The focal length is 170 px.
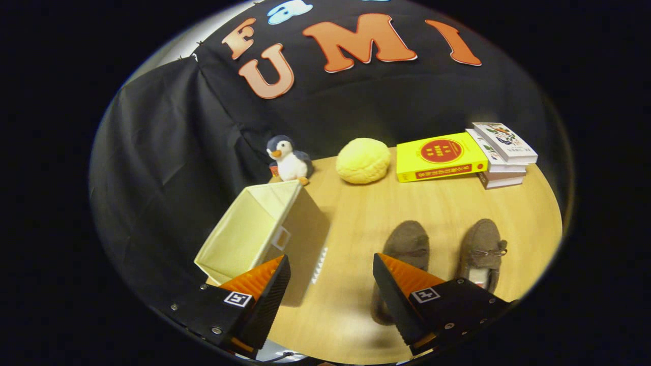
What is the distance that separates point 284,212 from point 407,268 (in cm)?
19.9

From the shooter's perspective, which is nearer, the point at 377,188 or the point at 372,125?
the point at 377,188

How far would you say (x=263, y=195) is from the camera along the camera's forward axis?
37.8 centimetres

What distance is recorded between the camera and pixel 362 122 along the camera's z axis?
23.70 inches

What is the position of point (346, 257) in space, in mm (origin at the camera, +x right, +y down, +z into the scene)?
(33, 163, 324)

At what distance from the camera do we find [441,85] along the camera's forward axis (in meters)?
0.366

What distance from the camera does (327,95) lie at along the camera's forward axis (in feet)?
1.852

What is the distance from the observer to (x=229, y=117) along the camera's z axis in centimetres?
78.2

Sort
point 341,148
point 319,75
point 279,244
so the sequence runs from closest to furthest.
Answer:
1. point 279,244
2. point 319,75
3. point 341,148

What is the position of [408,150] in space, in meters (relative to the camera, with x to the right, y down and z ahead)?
(0.243, -0.142, 0.470)

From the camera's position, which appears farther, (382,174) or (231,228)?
(382,174)

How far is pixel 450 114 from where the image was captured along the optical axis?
0.428 meters

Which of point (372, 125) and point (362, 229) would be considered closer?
point (362, 229)

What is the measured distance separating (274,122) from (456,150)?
811 mm

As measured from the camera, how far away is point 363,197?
0.449 meters

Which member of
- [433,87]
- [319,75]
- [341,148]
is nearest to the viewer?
[433,87]

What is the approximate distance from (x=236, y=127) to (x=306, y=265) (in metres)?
0.954

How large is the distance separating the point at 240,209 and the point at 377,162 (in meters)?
0.373

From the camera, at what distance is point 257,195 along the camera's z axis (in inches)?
15.12

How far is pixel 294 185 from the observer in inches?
12.45

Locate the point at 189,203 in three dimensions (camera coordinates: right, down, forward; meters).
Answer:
(-0.729, 0.082, 0.629)

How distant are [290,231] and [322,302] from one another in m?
0.180

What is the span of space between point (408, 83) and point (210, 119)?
103.4cm
